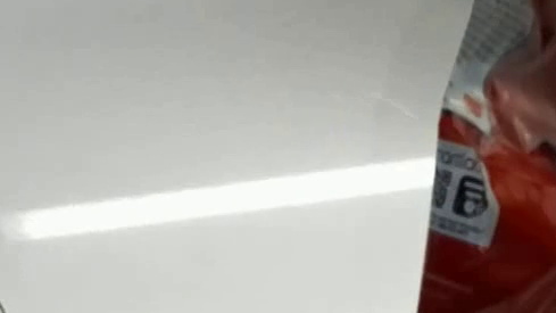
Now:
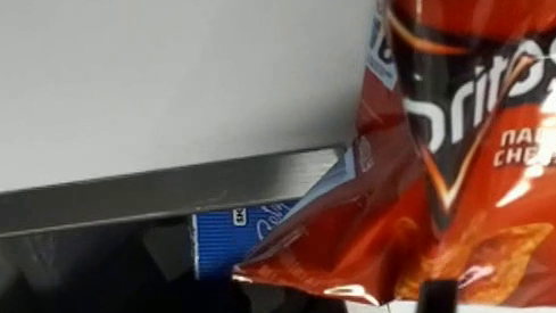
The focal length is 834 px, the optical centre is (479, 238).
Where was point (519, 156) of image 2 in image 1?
moved
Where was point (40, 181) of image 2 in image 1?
out of view
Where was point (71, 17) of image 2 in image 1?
out of view
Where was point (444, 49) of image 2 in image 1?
moved
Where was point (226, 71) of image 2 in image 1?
out of view
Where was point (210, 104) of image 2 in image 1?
out of view
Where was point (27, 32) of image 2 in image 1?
out of view
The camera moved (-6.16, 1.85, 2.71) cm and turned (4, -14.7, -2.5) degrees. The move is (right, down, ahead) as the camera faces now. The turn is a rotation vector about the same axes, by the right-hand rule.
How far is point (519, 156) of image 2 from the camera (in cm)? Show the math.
Match in image 1: it moved, so can't triangulate
Depth by eye ≈ 25.4 cm
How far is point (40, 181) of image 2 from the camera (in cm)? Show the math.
Match in image 1: out of view, so can't triangulate
Depth by eye ≈ 32.8 cm
